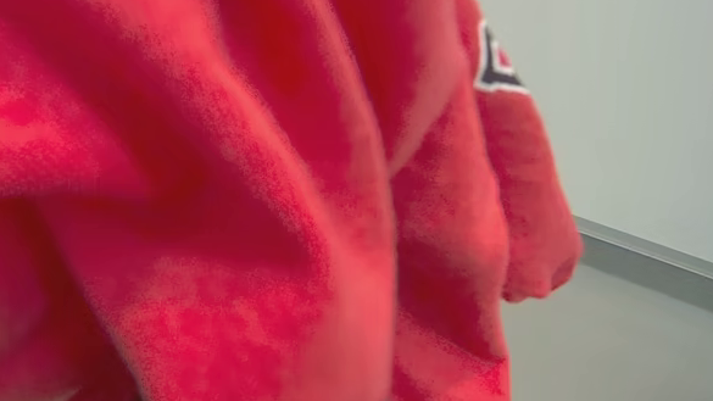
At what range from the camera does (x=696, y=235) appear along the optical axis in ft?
2.186

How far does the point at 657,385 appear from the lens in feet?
2.209

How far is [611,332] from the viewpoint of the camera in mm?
720

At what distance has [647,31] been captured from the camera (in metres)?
0.570

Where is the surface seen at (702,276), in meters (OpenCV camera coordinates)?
(0.351, 0.077, 0.689)

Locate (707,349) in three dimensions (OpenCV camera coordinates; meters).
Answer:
(0.372, 0.160, 0.722)

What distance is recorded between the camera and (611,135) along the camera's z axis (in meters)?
0.636

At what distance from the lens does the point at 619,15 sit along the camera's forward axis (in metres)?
0.569

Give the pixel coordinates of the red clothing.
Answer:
[143,139]

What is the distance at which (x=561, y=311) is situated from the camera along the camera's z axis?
73.0 cm

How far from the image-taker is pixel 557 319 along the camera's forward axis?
72.1 centimetres
